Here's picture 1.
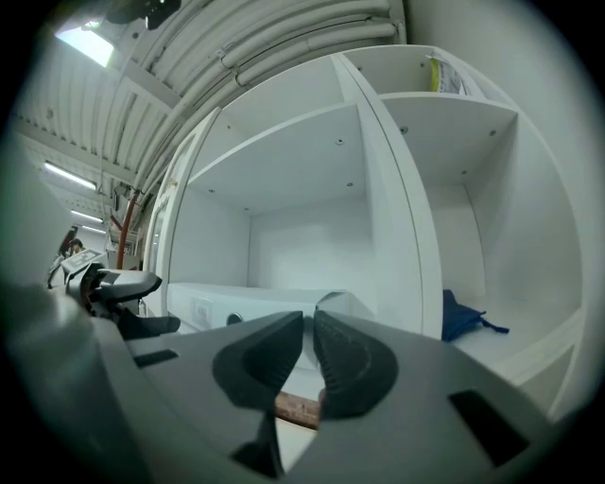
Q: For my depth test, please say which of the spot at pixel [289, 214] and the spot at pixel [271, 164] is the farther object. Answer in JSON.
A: {"estimate": "spot at pixel [289, 214]"}
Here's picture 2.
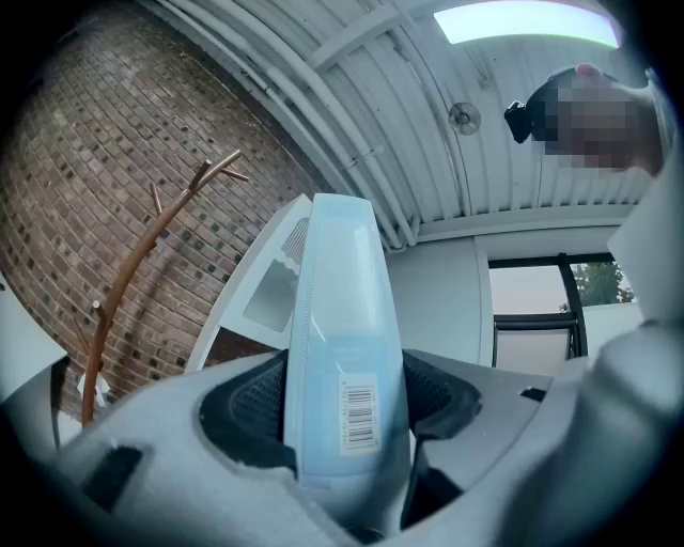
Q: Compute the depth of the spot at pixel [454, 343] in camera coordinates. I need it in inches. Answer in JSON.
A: {"estimate_in": 40.9}
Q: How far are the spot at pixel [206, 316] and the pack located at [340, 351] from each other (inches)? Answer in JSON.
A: {"estimate_in": 33.2}
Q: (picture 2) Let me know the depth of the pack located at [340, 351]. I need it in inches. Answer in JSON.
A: {"estimate_in": 3.2}
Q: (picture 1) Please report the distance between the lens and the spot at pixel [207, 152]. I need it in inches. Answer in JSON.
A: {"estimate_in": 12.5}
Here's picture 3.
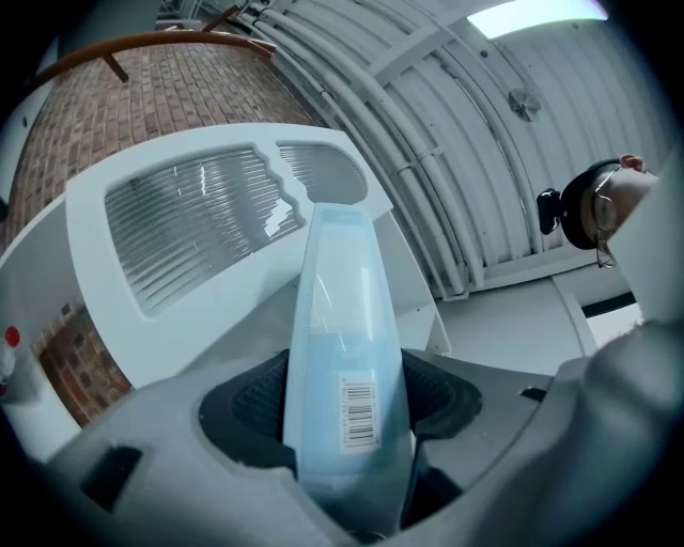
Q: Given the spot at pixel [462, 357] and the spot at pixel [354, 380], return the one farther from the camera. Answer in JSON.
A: {"estimate": "spot at pixel [462, 357]"}
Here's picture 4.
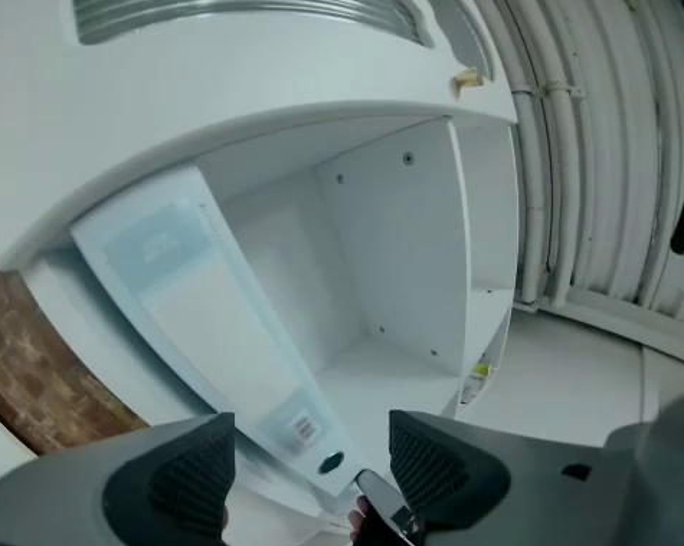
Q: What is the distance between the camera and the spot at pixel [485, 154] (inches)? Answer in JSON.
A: {"estimate_in": 16.1}
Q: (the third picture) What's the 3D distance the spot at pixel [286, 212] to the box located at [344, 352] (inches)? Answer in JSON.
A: {"estimate_in": 8.6}
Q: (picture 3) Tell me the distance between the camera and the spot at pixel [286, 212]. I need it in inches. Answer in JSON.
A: {"estimate_in": 9.1}
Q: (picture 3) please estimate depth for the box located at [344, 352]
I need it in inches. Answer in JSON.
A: {"estimate_in": 3.1}
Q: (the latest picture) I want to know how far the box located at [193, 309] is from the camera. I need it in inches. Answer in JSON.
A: {"estimate_in": 3.1}
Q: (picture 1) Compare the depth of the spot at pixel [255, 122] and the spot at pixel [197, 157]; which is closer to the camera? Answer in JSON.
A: {"estimate": "spot at pixel [197, 157]"}
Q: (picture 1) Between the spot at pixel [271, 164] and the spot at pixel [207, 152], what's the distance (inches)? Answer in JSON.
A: {"estimate_in": 9.9}
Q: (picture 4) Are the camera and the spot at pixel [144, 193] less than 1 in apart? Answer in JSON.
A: {"estimate": false}
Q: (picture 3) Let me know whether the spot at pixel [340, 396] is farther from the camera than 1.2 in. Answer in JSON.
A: {"estimate": true}
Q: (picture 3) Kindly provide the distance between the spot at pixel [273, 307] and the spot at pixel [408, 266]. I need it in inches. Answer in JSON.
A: {"estimate_in": 18.0}
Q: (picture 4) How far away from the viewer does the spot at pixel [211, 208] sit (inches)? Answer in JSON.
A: {"estimate_in": 3.2}
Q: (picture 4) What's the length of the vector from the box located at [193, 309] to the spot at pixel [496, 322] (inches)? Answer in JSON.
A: {"estimate_in": 21.6}
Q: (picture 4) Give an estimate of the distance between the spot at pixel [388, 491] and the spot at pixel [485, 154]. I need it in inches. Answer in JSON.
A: {"estimate_in": 23.5}
